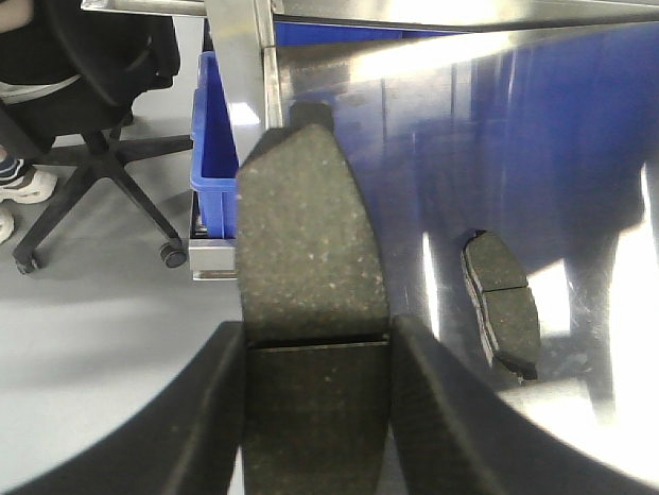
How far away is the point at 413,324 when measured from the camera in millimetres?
111

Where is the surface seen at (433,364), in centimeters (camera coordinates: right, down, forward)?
(1.8, 2.0, 9.3)

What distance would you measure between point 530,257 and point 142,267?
3.606ft

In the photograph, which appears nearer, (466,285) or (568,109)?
(466,285)

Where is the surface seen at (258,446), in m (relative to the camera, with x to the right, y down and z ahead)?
(-0.015, 0.043, 0.116)

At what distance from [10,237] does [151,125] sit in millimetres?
495

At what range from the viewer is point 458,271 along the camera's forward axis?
38.6 centimetres

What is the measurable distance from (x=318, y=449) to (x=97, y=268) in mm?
1315

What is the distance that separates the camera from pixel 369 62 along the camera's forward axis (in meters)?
0.531

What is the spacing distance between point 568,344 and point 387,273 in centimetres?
12.7

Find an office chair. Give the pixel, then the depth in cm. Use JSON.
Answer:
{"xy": [87, 129], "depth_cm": 101.4}

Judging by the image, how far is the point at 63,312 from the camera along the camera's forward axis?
1.233 meters

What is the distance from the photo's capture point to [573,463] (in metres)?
0.065

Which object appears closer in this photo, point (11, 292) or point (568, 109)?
point (568, 109)

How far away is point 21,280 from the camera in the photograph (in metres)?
1.283

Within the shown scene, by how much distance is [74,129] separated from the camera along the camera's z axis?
3.283ft

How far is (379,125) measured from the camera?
1.561ft

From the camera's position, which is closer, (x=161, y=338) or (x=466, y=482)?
(x=466, y=482)
